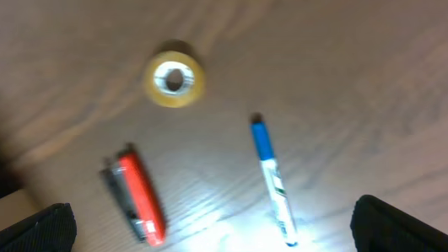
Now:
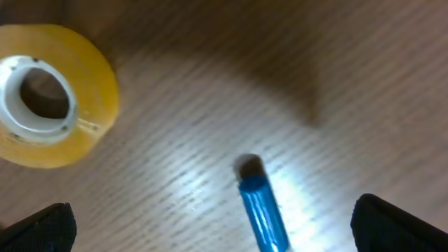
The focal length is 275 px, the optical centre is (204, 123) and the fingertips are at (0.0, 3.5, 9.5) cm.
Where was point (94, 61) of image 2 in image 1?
[197, 67]
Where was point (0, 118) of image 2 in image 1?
[157, 85]
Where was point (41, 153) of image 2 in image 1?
[168, 100]
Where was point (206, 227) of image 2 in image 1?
[232, 144]
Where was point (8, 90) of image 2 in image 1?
[162, 76]
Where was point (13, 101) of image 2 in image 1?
[162, 81]
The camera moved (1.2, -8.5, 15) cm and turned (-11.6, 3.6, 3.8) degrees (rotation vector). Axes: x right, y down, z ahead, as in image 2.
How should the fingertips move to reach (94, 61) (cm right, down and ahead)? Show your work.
In image 1: (197, 67)
Lens distortion: small
Without the rotation = (197, 67) rotated by (11.6, -3.6, -3.8) degrees = (173, 7)
Shift in x = 173 − 94 = 79 px
Pixels from centre = 173 − 204 = -31 px
Depth = (focal length × move right − pixels from centre × move ahead) ÷ shift = (275 × 1.2 − (-31) × 15) ÷ 79 = (330 − (-465)) ÷ 79 = 795 ÷ 79 = 10.1 cm
Right of the camera = (x − centre x) × depth ÷ focal length = (94 − 204) × 10.1 ÷ 275 = -4.0 cm
Down from the camera = (y − centre y) × depth ÷ focal length = (61 − 123) × 10.1 ÷ 275 = -2.3 cm
Offset = (right, down, depth) − fingertips = (-4.0, -2.3, 10.1) − (0.0, 3.5, 9.5) = (-4.0, -5.8, 0.6) cm
Between the fingers? no
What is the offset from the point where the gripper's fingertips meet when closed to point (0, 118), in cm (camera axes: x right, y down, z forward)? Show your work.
In image 1: (157, 85)
Lens distortion: small
Without the rotation = (157, 85) rotated by (11.6, -3.6, -3.8) degrees = (132, 29)
Shift in x = 132 − 0 = 132 px
Pixels from centre = 132 − 204 = -72 px
Depth = (focal length × move right − pixels from centre × move ahead) ÷ shift = (275 × 1.2 − (-72) × 15) ÷ 132 = (330 − (-1080)) ÷ 132 = 1410 ÷ 132 = 10.7 cm
Right of the camera = (x − centre x) × depth ÷ focal length = (0 − 204) × 10.7 ÷ 275 = -7.9 cm
Down from the camera = (y − centre y) × depth ÷ focal length = (118 − 123) × 10.7 ÷ 275 = -0.2 cm
Offset = (right, down, depth) − fingertips = (-7.9, -0.2, 10.7) − (0.0, 3.5, 9.5) = (-7.9, -3.7, 1.2) cm
Between the fingers? no
